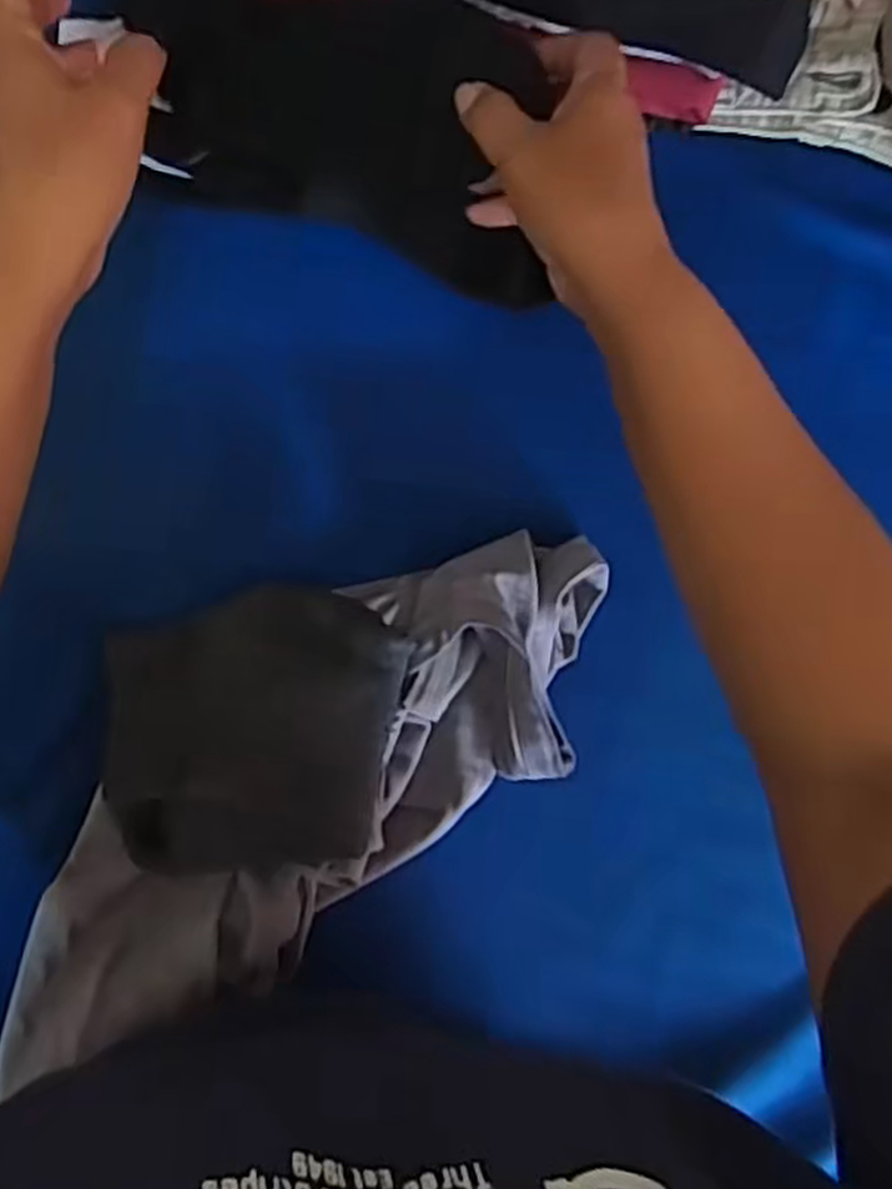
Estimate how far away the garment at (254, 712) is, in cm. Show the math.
Endpoints: (106, 714), (397, 714)
Actual size ≈ 13.7 cm
Apparent size = 397 - 106 = 291 px
Focal length ≈ 910 px
Depth = focal length · actual size / apparent size = 910 · 13.7 / 291 = 42.8 cm
